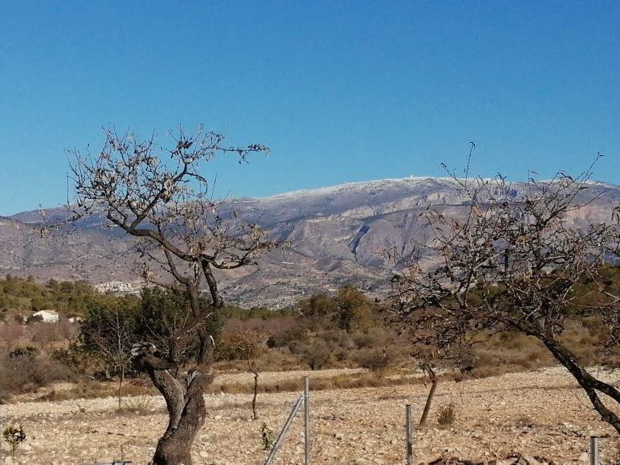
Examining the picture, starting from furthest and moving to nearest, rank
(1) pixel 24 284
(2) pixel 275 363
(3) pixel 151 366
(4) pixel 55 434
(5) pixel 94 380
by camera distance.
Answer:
1. (1) pixel 24 284
2. (2) pixel 275 363
3. (5) pixel 94 380
4. (4) pixel 55 434
5. (3) pixel 151 366

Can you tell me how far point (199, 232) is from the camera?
482 inches

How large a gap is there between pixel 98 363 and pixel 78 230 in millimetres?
23635

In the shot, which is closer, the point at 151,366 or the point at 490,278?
the point at 490,278

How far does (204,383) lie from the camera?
37.0 feet

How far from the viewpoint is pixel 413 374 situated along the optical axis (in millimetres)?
31690

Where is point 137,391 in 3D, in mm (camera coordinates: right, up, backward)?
(-5753, -5313, -26852)

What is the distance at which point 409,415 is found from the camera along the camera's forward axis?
1185 cm

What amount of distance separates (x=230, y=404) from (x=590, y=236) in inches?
676

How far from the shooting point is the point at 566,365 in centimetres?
772

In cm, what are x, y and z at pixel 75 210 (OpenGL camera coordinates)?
(-354, 33, -1216)

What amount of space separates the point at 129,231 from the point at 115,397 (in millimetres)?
15874

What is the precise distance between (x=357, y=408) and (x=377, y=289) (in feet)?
41.9

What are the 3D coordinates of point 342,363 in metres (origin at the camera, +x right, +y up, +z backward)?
(1.52, -6.22, -37.66)

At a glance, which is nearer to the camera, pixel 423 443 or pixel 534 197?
pixel 534 197

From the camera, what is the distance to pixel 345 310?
48173mm

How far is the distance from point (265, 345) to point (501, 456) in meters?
33.9

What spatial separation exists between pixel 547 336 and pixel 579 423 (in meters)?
10.4

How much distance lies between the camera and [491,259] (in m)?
6.98

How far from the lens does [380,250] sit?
740 centimetres

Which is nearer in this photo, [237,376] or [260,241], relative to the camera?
[260,241]

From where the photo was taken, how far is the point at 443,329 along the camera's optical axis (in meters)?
7.50

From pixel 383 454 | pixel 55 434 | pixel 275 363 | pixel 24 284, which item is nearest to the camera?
pixel 383 454
